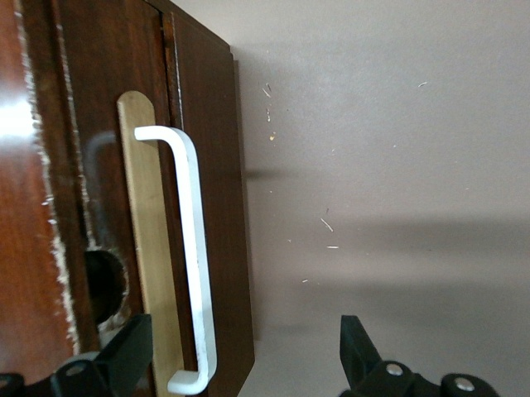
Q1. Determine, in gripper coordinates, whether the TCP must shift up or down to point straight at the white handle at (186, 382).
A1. Down.

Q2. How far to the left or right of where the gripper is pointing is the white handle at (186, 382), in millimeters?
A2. 40mm left.

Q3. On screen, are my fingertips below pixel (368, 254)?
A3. Yes.

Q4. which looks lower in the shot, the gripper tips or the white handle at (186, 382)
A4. The white handle at (186, 382).

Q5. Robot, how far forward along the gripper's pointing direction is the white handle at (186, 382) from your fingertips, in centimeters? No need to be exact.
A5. Approximately 3cm.

